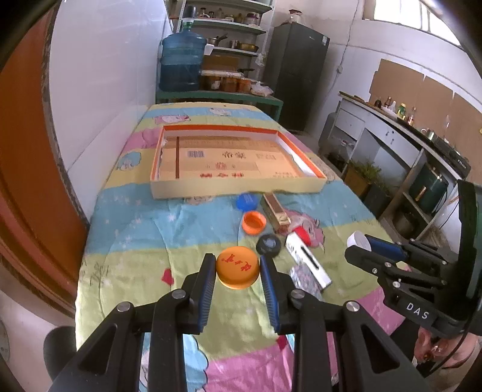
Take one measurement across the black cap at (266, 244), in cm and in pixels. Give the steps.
True size: about 2.9 cm
Opposite edges: (257, 242), (281, 247)
Apparent size = sqrt((281 - 257)^2 + (247 - 242)^2) = 25 px
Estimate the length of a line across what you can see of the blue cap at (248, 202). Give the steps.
True size: about 3.2 cm
Opposite edges: (236, 201), (258, 204)
Apparent size = sqrt((258 - 236)^2 + (204 - 201)^2) = 22 px
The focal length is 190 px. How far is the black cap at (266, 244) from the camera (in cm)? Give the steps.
Depth = focal length * true size / apparent size = 190 * 2.9 / 25 = 22.0 cm
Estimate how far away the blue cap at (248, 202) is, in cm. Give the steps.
Depth = focal length * true size / apparent size = 190 * 3.2 / 22 = 27.6 cm
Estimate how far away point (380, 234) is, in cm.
27.9
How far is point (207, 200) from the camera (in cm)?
26.2
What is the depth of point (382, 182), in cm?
112.9
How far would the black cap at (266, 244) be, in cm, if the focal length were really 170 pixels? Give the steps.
Depth = focal length * true size / apparent size = 170 * 2.9 / 25 = 19.7 cm
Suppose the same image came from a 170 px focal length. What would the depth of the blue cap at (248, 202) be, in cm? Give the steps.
Depth = focal length * true size / apparent size = 170 * 3.2 / 22 = 24.7 cm
